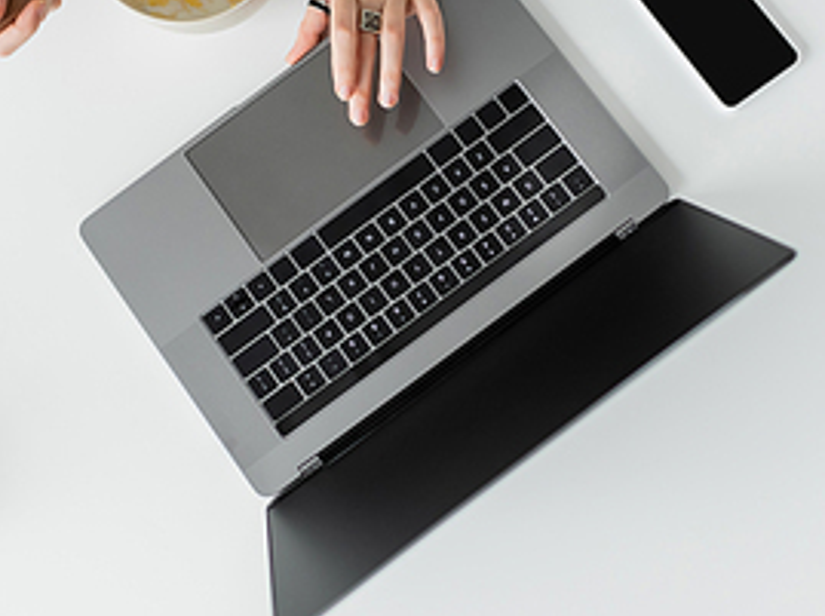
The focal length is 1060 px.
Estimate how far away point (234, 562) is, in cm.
77.1
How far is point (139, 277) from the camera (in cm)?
77.1
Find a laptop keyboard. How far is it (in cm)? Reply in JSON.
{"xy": [400, 258], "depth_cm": 75.6}
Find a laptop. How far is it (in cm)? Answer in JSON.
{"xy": [372, 237], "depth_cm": 75.8}
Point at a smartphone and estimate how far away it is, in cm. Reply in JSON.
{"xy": [706, 10], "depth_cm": 77.4}
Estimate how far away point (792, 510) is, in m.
0.753
